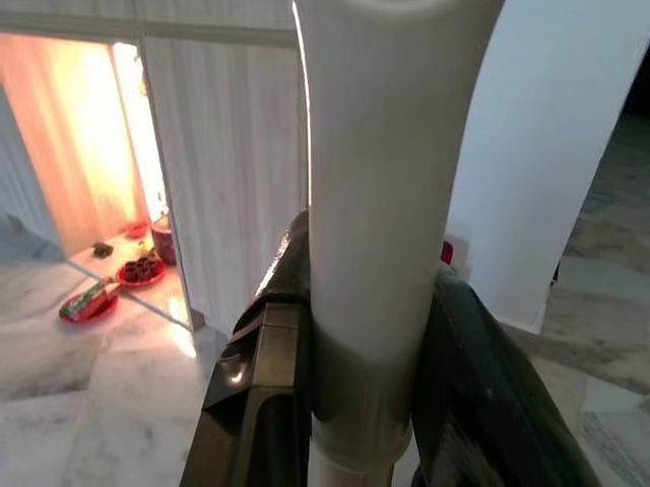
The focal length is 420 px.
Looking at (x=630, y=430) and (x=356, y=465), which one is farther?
(x=630, y=430)

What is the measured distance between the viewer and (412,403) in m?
0.08

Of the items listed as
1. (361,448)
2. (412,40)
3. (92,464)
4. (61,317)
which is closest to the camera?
(412,40)

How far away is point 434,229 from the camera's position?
0.06 meters

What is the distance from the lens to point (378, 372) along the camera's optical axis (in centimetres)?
7.0

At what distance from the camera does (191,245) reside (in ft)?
3.28

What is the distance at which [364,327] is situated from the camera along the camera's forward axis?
0.07 meters

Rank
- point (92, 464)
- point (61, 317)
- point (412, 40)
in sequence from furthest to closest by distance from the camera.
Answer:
point (61, 317)
point (92, 464)
point (412, 40)

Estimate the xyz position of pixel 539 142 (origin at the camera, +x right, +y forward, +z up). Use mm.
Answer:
(477, 918, 230)

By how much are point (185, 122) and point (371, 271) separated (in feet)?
2.83

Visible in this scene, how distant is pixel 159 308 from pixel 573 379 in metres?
1.18

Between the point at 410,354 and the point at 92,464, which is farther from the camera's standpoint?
the point at 92,464

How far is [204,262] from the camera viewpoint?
3.287 feet

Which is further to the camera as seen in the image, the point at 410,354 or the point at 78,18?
the point at 78,18

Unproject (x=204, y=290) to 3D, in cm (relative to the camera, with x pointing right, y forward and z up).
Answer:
(-31.7, 105.4, -11.9)

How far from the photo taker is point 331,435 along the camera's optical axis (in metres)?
0.08

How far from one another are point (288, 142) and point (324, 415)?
0.68 metres

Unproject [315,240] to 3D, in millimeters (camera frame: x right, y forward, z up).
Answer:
(-2, 64, 1)

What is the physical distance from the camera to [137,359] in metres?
1.07

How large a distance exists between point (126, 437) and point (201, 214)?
0.52 meters

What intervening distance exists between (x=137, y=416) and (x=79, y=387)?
18.6 cm

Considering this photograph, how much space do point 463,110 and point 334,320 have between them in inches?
1.60

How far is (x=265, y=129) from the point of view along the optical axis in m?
0.73
